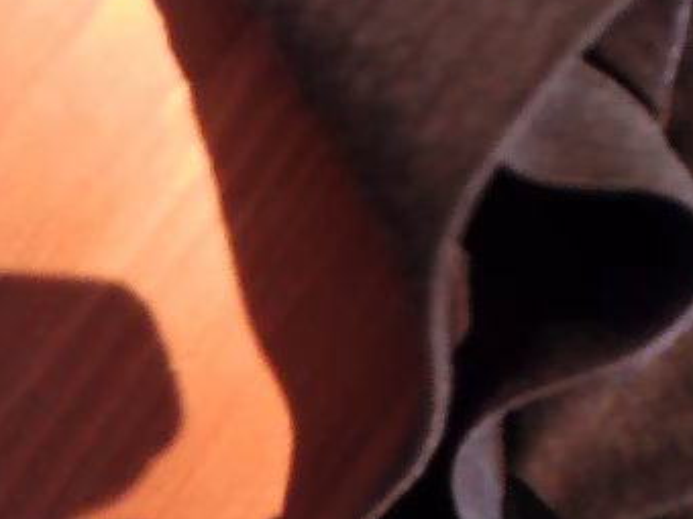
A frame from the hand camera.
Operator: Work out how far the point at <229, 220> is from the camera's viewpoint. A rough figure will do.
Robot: 5 in
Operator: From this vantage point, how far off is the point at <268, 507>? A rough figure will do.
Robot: 5 in
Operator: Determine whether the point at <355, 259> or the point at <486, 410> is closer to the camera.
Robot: The point at <486, 410>
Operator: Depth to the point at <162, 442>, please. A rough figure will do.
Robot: 5 in
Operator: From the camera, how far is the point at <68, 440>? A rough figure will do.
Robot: 5 in
